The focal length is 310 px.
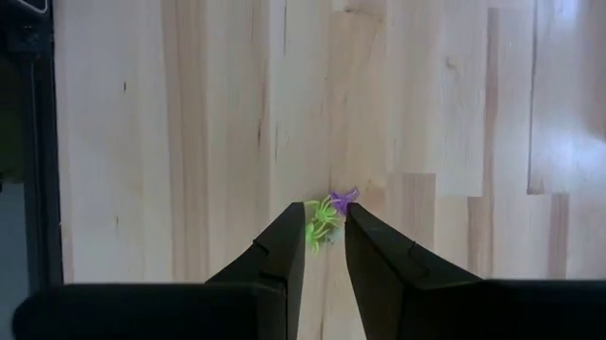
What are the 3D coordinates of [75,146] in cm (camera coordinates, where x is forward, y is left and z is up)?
(20.5, 15.3, 1.6)

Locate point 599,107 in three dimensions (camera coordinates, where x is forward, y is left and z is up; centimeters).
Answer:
(27.3, -26.3, 5.5)

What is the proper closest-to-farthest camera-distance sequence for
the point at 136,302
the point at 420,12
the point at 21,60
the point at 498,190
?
the point at 136,302
the point at 21,60
the point at 420,12
the point at 498,190

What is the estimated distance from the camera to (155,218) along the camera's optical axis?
0.22m

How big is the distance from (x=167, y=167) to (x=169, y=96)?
1.95 inches

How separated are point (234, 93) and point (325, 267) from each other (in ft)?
0.48

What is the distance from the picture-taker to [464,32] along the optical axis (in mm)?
247

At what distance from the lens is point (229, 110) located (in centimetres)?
22.1

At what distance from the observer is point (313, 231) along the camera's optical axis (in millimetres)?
227

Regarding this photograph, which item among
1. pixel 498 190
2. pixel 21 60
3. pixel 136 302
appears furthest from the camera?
pixel 498 190

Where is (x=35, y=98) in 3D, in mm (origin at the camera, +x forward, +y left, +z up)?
(198, 174, 47)

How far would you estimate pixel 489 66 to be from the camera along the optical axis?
0.25 metres

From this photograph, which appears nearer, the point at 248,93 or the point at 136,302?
the point at 136,302

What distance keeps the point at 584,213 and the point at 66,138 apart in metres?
0.42

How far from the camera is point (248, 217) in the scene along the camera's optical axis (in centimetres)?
22.7

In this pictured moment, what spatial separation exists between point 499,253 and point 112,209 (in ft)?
1.01

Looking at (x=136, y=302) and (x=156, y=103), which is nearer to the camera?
(x=136, y=302)

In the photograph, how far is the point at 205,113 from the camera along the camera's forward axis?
0.714 ft

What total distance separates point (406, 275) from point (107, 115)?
0.718 ft

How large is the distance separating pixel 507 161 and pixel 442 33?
0.12 m

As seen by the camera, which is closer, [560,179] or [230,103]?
[230,103]

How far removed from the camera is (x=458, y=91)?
249mm

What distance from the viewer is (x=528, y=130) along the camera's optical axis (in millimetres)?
262
